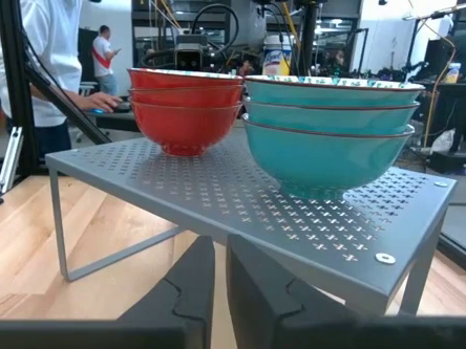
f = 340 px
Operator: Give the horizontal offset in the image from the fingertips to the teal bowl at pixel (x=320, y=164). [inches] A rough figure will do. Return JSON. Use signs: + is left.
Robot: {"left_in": -3}
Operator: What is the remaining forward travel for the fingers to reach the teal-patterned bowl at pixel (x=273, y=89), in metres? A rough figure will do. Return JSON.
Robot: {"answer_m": 0.12}
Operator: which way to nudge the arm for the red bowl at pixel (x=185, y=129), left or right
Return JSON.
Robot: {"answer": "left"}
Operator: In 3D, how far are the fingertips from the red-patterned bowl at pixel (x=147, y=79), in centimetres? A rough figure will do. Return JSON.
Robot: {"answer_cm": 23}
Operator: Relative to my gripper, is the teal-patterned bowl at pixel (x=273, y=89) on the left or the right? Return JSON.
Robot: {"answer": "right"}
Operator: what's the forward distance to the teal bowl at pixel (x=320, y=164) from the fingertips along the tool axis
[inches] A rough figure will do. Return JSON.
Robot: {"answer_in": 4}
